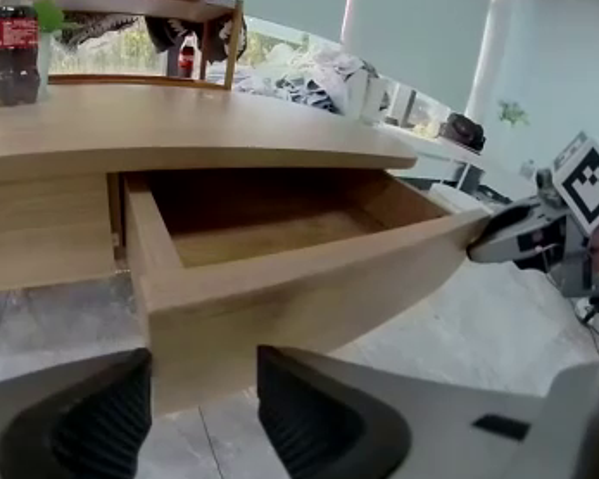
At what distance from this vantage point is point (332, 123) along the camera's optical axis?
41.5 centimetres

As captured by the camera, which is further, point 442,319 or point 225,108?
point 442,319

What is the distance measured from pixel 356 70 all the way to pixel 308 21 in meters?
0.327

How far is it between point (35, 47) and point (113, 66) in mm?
952

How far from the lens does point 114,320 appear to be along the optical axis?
0.461 metres

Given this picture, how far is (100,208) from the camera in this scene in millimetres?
155

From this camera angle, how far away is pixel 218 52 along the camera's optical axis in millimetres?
715

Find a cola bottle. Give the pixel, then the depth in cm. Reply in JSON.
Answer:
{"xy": [14, 40], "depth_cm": 11.9}

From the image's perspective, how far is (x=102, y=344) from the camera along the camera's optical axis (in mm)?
407

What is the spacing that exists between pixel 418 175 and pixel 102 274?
7.285 ft

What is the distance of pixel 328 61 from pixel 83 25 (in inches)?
41.88

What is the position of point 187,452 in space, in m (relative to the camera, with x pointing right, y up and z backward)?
(-0.156, -0.356, -0.338)

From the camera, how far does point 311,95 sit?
1152 mm

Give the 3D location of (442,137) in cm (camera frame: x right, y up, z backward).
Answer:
(131.1, 86.4, -226.2)

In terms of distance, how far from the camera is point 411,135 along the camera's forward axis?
1710mm

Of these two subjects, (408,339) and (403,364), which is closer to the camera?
(403,364)

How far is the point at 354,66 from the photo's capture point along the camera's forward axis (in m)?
1.172

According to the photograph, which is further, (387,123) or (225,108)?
(387,123)

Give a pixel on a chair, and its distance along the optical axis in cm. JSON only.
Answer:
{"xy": [156, 0], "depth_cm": 40.8}
